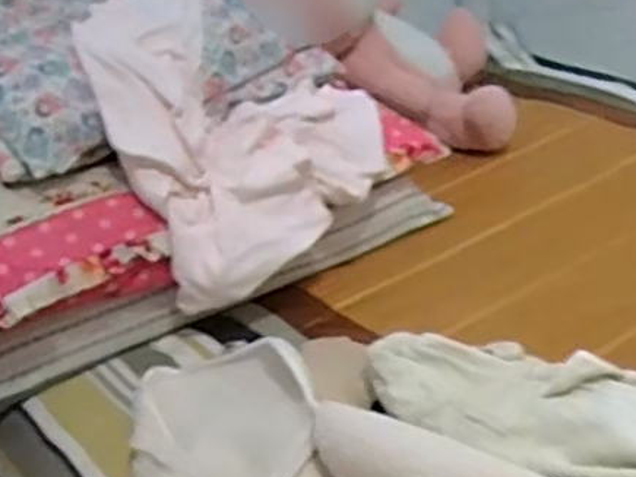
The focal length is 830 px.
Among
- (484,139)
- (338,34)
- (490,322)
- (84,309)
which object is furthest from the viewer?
(484,139)

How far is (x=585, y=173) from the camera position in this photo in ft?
4.25

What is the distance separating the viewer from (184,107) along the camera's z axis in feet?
2.85

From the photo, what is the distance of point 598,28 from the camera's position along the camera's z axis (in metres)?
1.64

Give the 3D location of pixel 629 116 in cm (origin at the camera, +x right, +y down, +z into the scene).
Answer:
(54.6, -21.4, 147.2)

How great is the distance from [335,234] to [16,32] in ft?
1.44

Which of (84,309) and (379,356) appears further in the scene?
(84,309)

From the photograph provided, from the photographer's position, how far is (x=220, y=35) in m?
0.98

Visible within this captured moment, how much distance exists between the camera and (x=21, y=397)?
0.91 metres

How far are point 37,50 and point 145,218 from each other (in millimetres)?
204

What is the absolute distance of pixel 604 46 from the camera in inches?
64.41

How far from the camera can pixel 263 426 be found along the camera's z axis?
722mm

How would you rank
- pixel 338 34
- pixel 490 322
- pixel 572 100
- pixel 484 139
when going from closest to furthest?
1. pixel 490 322
2. pixel 338 34
3. pixel 484 139
4. pixel 572 100

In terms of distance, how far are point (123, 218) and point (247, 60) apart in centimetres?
27.9

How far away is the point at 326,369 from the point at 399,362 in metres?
0.10

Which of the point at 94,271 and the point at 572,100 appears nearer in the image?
the point at 94,271

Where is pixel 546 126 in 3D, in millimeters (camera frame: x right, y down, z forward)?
(391, -192, 1433)

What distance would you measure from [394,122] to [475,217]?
207 mm

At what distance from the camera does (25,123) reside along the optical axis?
0.81 m

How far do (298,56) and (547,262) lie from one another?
1.377ft

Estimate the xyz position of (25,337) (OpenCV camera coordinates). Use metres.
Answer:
(-0.302, 0.102, 0.848)

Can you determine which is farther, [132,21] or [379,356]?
[132,21]

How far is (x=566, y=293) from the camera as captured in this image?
3.331 feet
